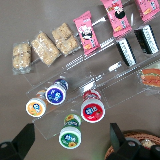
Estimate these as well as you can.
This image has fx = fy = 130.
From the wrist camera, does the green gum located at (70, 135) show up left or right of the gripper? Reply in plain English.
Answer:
Going by the photo, left.
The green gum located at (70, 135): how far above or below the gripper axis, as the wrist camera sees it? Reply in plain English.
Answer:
Offset is 0.097 m down.
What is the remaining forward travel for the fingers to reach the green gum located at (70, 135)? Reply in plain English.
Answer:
Still 0.141 m.
